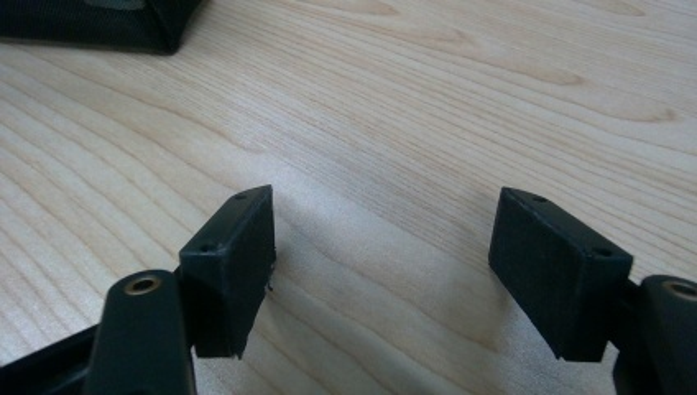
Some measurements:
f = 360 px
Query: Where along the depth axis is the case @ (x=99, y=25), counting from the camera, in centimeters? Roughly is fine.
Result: 14 centimeters
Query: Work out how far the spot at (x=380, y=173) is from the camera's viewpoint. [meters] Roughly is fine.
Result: 0.12 meters
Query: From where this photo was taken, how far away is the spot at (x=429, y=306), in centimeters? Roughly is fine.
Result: 10 centimeters
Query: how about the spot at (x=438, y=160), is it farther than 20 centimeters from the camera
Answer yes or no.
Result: no
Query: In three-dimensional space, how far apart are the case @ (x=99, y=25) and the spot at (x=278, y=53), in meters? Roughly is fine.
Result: 0.07 meters
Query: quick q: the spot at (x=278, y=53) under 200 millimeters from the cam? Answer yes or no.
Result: yes
